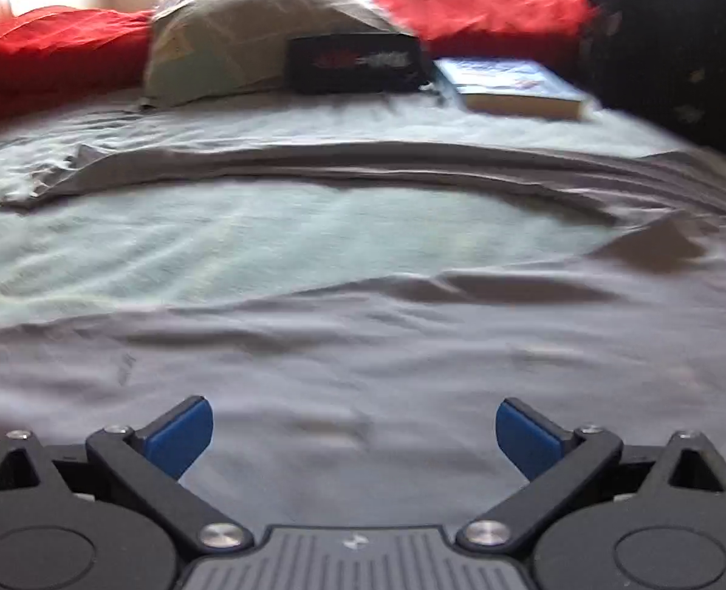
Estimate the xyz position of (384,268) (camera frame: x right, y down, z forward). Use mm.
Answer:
(11, -14, 243)

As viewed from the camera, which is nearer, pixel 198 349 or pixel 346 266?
pixel 198 349

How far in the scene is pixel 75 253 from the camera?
245 millimetres

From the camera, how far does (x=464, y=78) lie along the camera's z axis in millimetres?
528

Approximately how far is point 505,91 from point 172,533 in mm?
551

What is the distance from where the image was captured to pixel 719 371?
18.9cm

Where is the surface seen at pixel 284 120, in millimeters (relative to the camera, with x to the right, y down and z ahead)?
(-81, -180, 437)

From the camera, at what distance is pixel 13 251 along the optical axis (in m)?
0.244

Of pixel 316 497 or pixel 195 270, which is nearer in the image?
pixel 316 497

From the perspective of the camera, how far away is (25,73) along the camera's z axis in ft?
1.994

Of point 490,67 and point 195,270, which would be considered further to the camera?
point 490,67

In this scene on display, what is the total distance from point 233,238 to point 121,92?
0.538m

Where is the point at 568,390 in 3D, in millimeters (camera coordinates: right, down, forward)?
(91, 42, 183)

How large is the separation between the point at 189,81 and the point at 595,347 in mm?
619

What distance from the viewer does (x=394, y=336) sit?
20.1cm

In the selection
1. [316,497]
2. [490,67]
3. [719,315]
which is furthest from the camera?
[490,67]

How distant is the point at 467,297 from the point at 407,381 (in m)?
0.062

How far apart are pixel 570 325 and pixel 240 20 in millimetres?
620

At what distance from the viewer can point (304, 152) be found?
34.6 cm

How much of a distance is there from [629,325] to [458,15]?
29.16 inches

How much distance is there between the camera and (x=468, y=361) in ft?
0.630

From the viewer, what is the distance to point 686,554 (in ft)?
0.145

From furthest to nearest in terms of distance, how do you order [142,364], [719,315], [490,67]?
[490,67] → [719,315] → [142,364]
